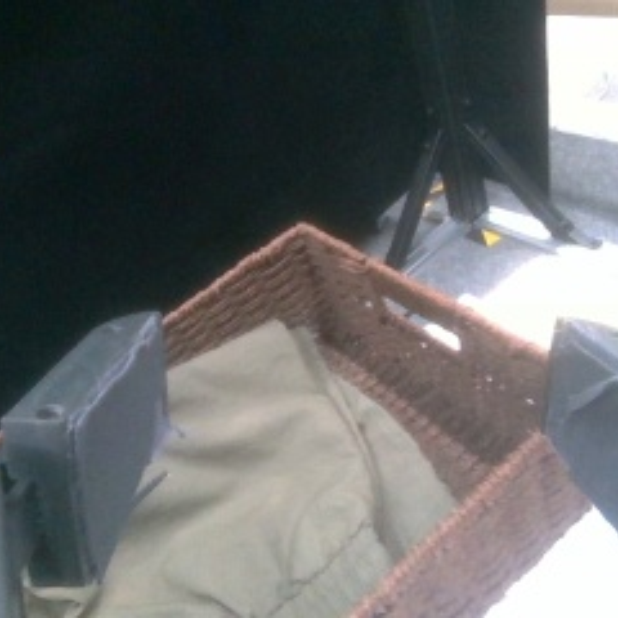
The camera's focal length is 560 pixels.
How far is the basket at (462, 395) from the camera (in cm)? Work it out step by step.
Real span ≈ 28.2 cm
Edges: (273, 241), (519, 578)
Apparent span = √((519 − 273)² + (578 − 241)²) = 417 px
Depth = focal length × real span / apparent span = 560 × 28.2 / 417 = 37.9 cm
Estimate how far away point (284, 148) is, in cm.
121.9
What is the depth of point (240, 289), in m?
0.44
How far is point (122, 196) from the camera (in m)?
1.05
